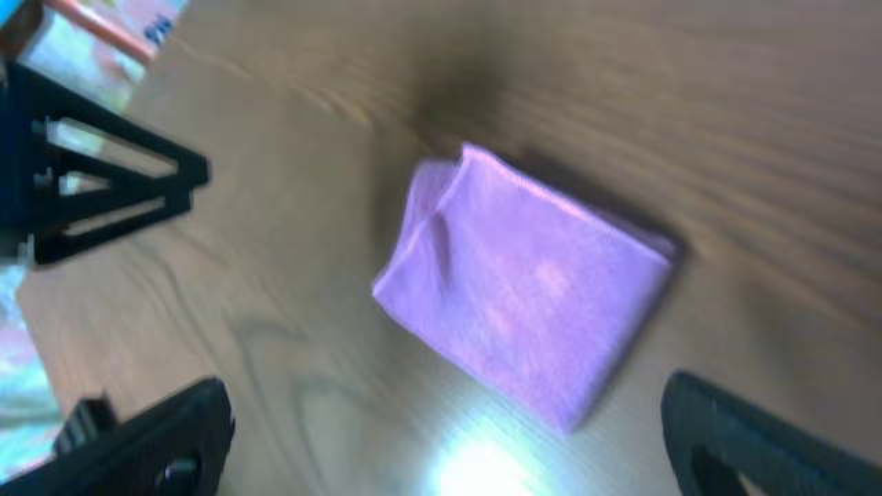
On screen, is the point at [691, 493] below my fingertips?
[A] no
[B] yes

[B]

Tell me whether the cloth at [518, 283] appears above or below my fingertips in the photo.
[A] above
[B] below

[A]

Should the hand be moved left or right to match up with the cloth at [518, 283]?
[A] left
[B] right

[B]

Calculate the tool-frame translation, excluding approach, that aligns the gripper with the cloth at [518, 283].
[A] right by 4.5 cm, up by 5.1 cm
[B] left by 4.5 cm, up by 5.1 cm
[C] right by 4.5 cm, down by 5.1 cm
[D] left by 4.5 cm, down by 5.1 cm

[C]

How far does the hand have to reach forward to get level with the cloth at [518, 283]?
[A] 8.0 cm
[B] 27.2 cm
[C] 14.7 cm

[C]

